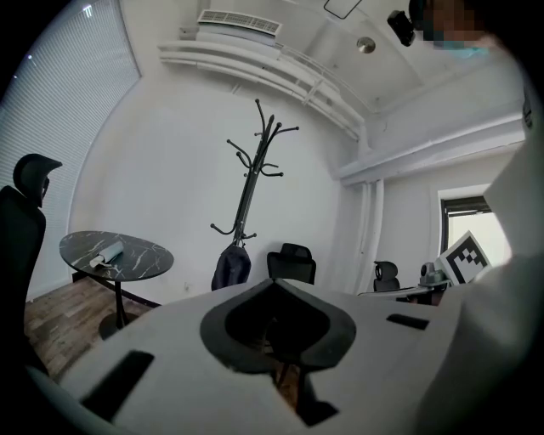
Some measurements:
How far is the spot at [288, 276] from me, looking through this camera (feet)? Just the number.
3.8
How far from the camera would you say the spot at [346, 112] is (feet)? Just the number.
4.3
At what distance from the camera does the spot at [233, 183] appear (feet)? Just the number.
3.9
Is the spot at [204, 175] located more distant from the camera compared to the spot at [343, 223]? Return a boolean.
false
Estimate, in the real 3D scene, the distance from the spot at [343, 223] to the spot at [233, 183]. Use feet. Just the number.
5.0
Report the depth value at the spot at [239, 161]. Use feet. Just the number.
4.0
